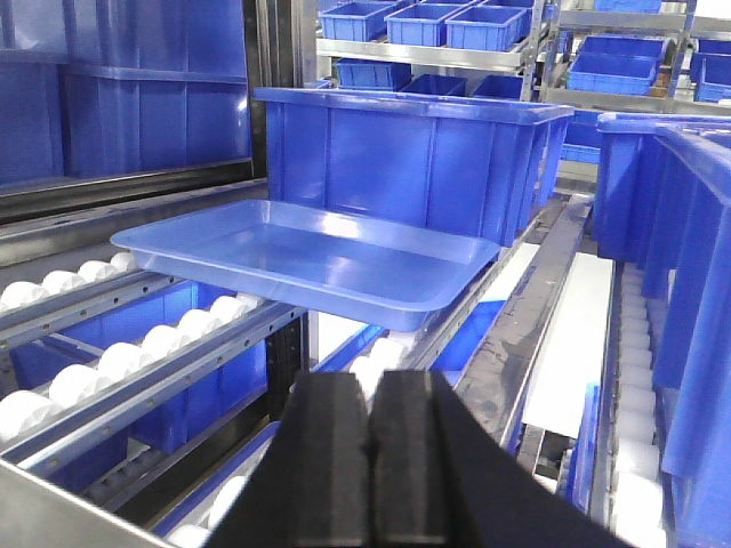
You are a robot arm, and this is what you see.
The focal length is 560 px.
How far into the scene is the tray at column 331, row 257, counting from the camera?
The depth is 62.3 cm.
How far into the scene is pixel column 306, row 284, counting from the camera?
The depth is 45.2 cm.
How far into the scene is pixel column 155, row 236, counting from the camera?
The depth is 57.1 cm.
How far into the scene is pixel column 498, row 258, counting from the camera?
The depth is 65.5 cm.
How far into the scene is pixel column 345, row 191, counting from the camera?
The depth is 69.9 cm.
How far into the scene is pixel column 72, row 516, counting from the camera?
The depth is 21.8 cm.
